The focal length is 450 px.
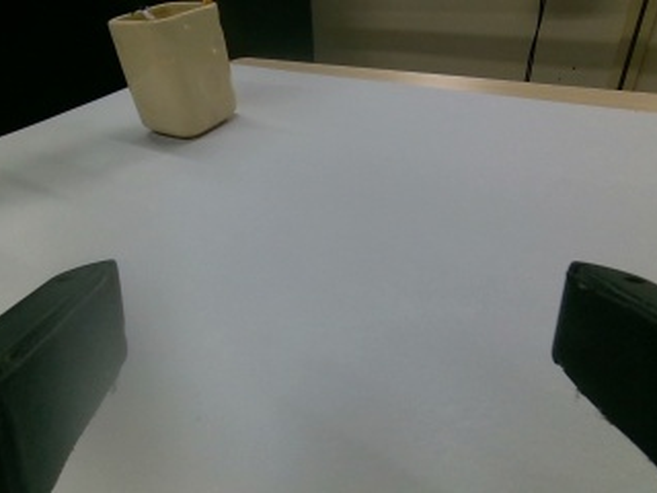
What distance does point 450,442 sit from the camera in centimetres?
17.0

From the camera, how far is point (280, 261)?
0.267 meters

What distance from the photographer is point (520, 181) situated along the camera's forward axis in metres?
0.309

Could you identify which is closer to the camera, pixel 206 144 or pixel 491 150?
pixel 491 150

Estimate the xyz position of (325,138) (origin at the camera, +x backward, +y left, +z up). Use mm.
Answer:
(-400, 3, 97)

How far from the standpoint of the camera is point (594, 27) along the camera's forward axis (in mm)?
1260

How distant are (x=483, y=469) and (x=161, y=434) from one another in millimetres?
127

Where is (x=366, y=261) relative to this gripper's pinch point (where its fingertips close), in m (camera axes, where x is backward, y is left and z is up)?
(-0.146, -0.021, -0.003)

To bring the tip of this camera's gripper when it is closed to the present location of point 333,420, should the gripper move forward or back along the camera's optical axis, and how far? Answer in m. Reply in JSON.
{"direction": "forward", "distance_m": 0.069}

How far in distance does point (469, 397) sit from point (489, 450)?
0.023 metres

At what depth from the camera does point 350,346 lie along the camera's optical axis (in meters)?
0.211

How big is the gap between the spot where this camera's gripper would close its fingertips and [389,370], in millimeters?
101

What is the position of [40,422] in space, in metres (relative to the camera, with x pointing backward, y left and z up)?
(-0.060, 0.041, -0.025)

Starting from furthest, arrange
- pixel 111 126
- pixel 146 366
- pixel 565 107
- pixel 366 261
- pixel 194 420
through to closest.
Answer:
pixel 111 126 > pixel 565 107 > pixel 366 261 > pixel 146 366 > pixel 194 420

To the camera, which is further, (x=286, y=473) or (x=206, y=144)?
(x=206, y=144)

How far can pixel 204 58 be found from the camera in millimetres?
405

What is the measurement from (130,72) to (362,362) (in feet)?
1.191

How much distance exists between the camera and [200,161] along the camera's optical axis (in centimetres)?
39.0

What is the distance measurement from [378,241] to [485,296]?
0.235ft

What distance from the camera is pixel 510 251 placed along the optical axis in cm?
25.4

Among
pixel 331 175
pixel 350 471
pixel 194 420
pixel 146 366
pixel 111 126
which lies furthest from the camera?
pixel 111 126

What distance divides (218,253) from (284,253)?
0.043 metres

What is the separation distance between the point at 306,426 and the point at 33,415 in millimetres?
135

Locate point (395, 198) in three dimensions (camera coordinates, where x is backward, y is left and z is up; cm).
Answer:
(-31.0, -4.5, 3.3)

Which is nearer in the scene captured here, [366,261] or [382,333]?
[382,333]

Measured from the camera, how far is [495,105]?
1.368 feet

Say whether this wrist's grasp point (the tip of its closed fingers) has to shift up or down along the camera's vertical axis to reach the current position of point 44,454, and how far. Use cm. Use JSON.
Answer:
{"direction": "down", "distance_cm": 2.4}
